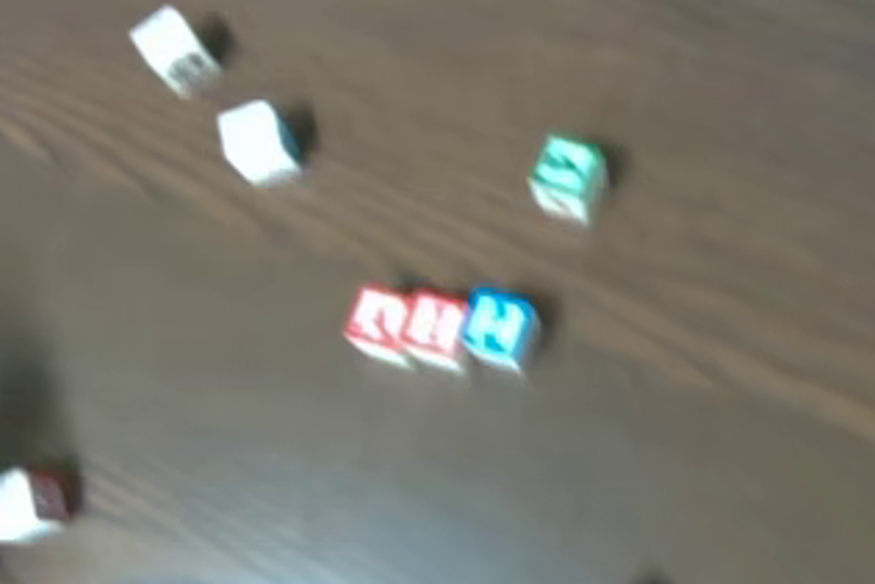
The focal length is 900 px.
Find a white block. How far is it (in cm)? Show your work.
Location: (261, 145)
Endpoints: (239, 105), (277, 181)
Span in pixels = √((277 − 239)² + (181 − 105)²) = 85 px
Real span ≈ 4.6 cm
Depth = focal length × real span / span in pixels = 900 × 4.6 / 85 = 48.7 cm
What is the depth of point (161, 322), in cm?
52.5
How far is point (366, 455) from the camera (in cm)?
48.7
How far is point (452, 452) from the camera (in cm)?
47.9
